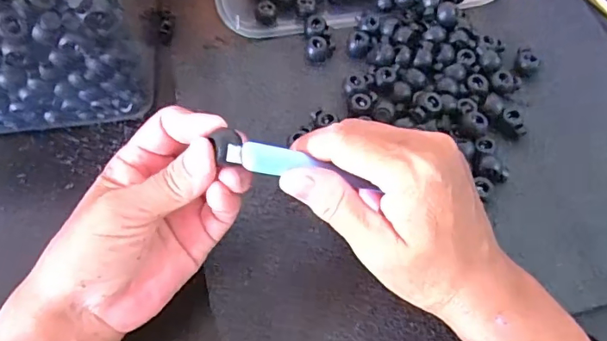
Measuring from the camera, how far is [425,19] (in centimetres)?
38.3

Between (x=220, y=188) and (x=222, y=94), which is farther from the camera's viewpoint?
(x=222, y=94)

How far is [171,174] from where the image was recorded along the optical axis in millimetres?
238

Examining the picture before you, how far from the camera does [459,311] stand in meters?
0.240

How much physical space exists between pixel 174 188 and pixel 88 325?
8.0 cm

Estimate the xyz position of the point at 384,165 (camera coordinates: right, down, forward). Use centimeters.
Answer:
(3.8, -0.2, 23.3)

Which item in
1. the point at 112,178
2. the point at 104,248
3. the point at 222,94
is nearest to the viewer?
the point at 104,248

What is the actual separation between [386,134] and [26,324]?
0.628 feet

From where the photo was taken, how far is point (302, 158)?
0.241 meters

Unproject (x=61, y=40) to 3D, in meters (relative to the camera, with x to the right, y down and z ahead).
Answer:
(-0.137, -0.073, 0.283)

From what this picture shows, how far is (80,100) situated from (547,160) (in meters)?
0.321

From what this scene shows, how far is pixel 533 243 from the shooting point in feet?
1.041

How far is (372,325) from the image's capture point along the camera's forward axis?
0.287 metres

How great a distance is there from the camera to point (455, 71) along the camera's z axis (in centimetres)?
36.3

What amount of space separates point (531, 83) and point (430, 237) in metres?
0.209

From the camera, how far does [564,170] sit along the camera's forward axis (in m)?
0.341

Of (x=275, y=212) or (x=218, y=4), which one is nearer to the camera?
(x=275, y=212)

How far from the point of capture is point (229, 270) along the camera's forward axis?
11.95 inches

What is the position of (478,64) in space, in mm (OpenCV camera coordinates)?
(129, -79, 369)

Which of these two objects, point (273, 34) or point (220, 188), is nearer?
point (220, 188)

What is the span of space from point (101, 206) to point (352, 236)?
119 millimetres

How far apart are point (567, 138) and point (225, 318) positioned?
0.264 metres

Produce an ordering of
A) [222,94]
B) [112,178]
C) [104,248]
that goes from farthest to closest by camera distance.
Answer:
[222,94], [112,178], [104,248]
